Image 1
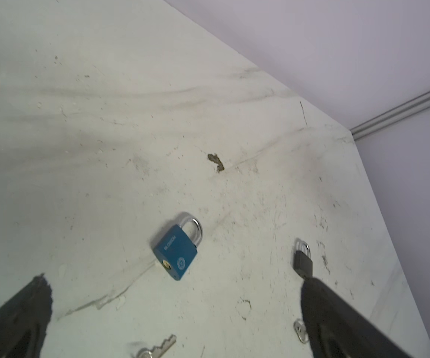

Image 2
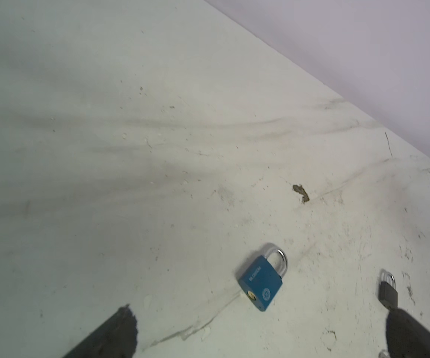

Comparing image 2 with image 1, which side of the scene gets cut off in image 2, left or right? Right.
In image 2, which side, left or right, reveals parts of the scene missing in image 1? Left.
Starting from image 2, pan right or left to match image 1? Right.
